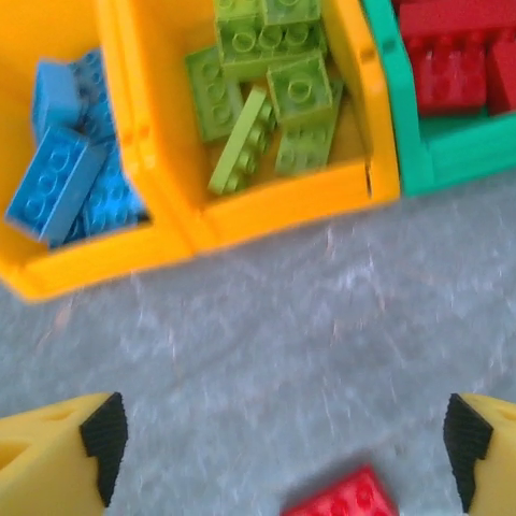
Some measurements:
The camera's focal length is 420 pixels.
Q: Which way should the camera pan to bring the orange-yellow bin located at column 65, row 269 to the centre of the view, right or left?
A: left
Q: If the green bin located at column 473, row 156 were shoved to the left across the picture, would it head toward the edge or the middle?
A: the middle
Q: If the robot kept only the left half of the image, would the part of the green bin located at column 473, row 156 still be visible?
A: no
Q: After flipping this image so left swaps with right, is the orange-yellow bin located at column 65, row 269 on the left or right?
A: right
